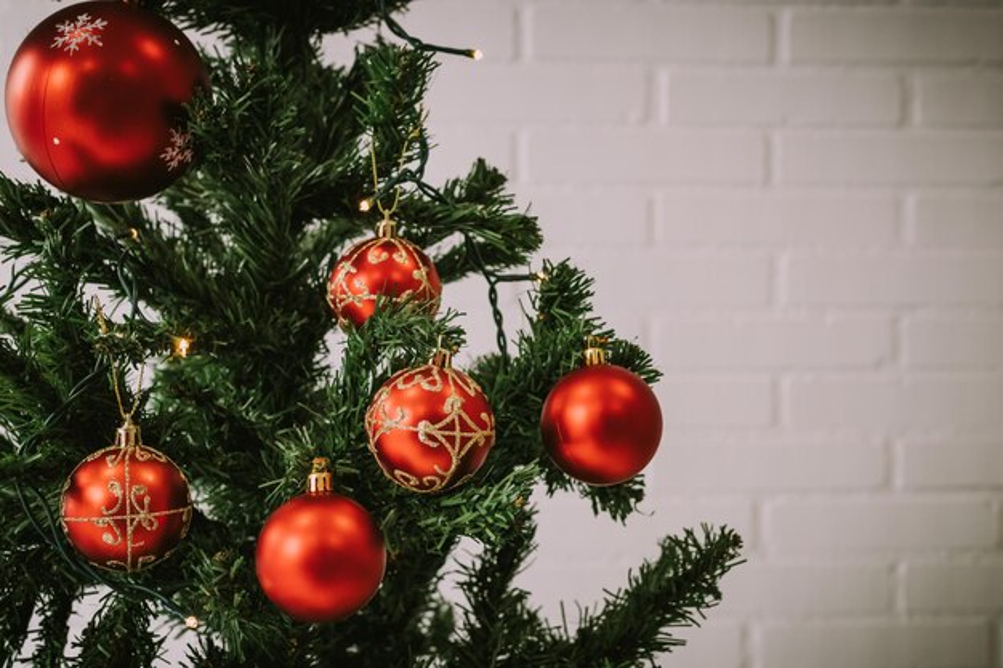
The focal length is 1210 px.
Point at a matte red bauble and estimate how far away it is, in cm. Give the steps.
Location: (321, 553)
Endpoints: (319, 620), (322, 458)
Apparent size = √((322 − 319)² + (620 − 458)²) = 162 px
Physical size ≈ 7.5 cm
Depth = focal length × physical size / apparent size = 1210 × 7.5 / 162 = 56.0 cm
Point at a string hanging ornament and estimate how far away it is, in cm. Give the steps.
Location: (127, 495)
Endpoints: (95, 300), (130, 569)
Apparent size = √((130 − 95)² + (569 − 300)²) = 271 px
Physical size ≈ 13.2 cm
Depth = focal length × physical size / apparent size = 1210 × 13.2 / 271 = 58.9 cm
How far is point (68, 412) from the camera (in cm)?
62.2
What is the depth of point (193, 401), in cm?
66.0
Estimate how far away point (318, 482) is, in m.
0.58
